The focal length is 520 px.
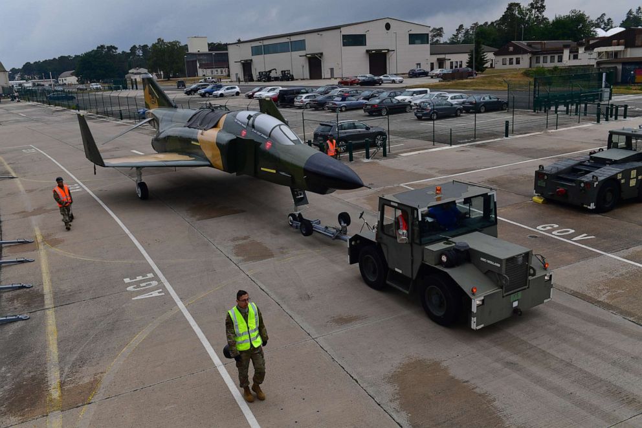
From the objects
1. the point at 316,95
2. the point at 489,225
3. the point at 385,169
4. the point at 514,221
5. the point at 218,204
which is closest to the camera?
the point at 489,225

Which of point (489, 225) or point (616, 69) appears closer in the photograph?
point (489, 225)

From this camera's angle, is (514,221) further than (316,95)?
No

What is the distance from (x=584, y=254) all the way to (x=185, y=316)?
972 cm

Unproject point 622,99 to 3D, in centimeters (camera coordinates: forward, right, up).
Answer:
(4844, 2796, 1061)

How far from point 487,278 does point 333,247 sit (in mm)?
5808

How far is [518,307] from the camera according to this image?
9.44 metres

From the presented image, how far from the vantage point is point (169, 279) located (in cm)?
1281

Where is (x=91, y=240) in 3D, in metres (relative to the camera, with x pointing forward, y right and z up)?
(16.16, -7.09, -0.82)

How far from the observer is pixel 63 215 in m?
16.9

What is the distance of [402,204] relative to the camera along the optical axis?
33.2ft

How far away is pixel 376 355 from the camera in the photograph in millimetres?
8977

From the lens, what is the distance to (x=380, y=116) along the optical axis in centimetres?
4291

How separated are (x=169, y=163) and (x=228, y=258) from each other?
6.85 m

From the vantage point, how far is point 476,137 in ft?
102

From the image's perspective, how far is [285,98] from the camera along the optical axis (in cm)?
5559

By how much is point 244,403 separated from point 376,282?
14.6ft

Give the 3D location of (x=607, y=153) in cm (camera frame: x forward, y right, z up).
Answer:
(1705, 933, 196)

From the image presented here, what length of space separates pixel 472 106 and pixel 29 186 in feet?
104

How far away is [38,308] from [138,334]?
3.08 metres

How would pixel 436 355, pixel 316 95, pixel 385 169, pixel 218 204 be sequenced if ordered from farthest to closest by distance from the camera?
pixel 316 95, pixel 385 169, pixel 218 204, pixel 436 355

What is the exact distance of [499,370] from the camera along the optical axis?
8.38 m

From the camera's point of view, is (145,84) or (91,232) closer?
(91,232)
